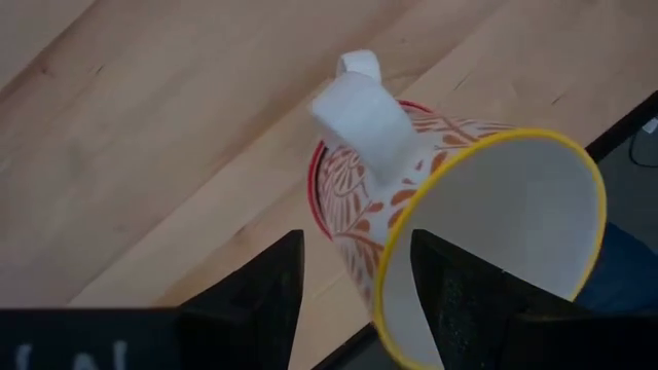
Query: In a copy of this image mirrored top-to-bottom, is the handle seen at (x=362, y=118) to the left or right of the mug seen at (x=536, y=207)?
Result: left
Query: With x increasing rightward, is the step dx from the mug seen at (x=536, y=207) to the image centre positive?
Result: no
